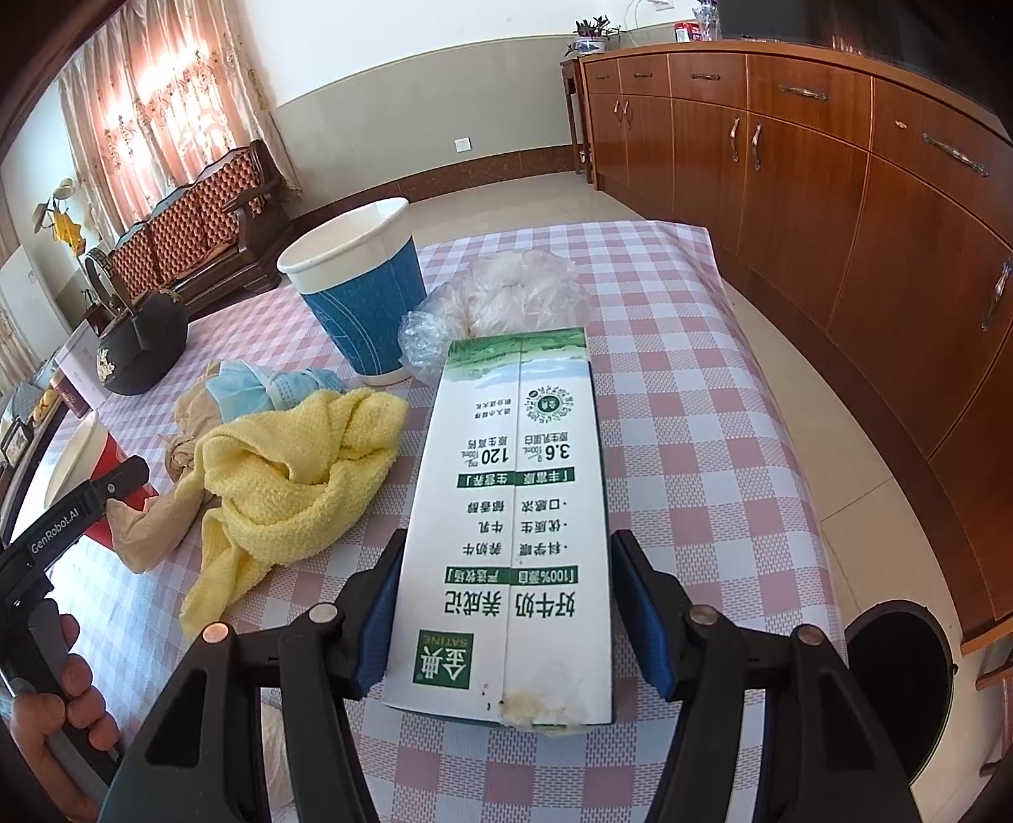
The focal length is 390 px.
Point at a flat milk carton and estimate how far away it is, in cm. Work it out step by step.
Position in the image: (516, 501)
Opposite edges: (409, 530), (608, 530)
Span in pixels = 608 − 409 = 199 px
Physical span ≈ 5.2 cm
Distance from the camera = focal length × physical span ÷ span in pixels = 390 × 5.2 ÷ 199 = 10.2 cm
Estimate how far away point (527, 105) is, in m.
1.700
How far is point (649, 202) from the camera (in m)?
1.293
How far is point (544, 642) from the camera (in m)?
0.078
